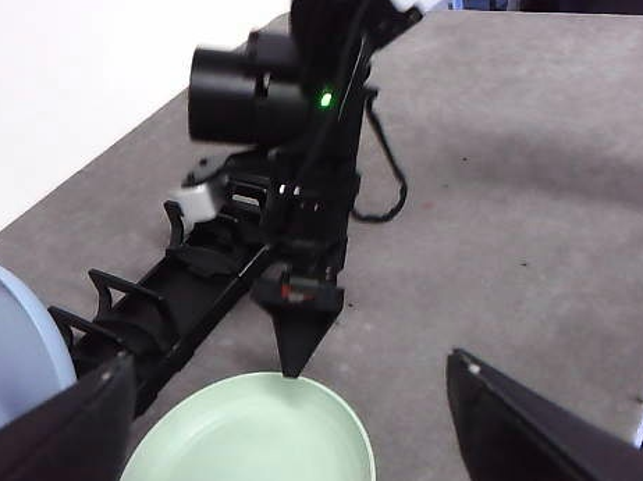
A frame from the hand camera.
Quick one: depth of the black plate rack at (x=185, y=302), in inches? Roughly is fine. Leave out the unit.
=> 25
